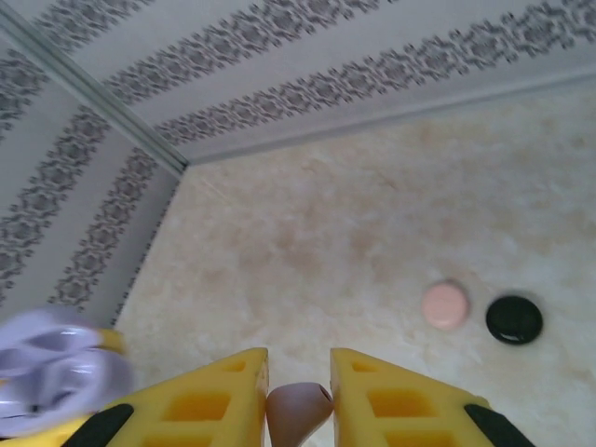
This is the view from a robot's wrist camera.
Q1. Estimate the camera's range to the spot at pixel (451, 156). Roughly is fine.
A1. About 499 mm from the camera.

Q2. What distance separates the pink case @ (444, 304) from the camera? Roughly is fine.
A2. Roughly 389 mm from the viewpoint.

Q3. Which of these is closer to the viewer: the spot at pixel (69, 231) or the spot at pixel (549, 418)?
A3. I'd say the spot at pixel (549, 418).

